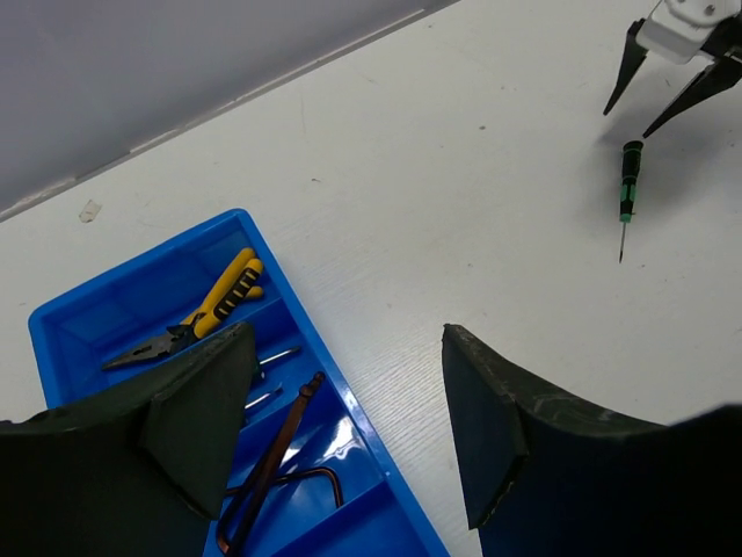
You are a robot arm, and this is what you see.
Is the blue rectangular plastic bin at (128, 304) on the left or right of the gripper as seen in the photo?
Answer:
left
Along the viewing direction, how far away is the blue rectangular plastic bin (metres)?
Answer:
0.409
